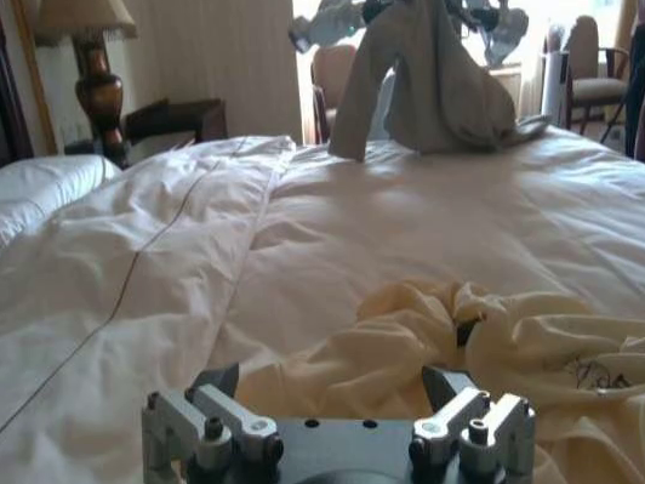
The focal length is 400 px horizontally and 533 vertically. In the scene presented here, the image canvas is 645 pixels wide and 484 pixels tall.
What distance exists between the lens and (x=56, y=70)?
1.853 metres

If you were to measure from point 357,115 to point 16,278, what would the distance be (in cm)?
101.0

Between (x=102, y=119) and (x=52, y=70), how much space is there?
0.909ft

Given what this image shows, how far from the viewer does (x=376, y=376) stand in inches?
17.19

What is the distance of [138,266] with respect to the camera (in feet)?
2.165

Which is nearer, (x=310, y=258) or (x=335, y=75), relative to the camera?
(x=310, y=258)

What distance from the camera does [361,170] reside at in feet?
4.088

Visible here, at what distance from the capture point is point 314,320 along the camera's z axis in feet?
2.040

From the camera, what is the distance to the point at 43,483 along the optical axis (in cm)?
34.5

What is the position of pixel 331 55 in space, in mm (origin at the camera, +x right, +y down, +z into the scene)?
(83, -1263, 3544)

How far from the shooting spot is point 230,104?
3.227 meters

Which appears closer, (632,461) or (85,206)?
(632,461)

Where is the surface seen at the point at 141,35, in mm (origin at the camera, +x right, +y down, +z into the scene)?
(-1338, -1143, 2861)

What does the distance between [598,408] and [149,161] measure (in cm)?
120.2

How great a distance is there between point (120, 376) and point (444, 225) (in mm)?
652

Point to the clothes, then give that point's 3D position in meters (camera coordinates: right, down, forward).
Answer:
(549,348), at (0.266, 0.094, 0.464)

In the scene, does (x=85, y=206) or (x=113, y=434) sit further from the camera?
(x=85, y=206)

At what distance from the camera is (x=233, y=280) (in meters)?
0.703
